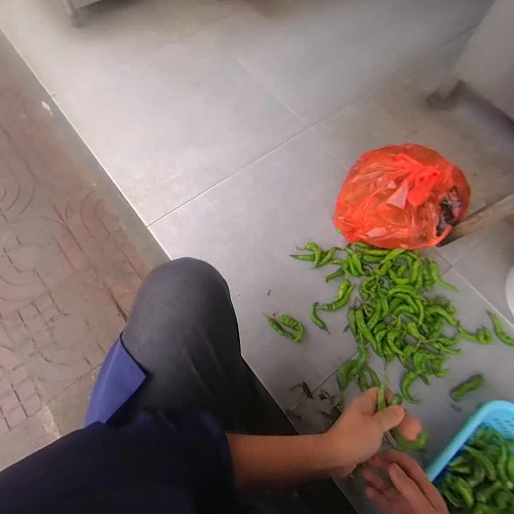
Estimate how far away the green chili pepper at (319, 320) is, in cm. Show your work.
Endpoints: (316, 302), (326, 332)
True size ≈ 7.9 cm
Size in the image = √((326 - 316)² + (332 - 302)²) = 32 px
Focal length ≈ 320 px
Depth = focal length · true size / size in the image = 320 · 7.9 / 32 = 79.0 cm
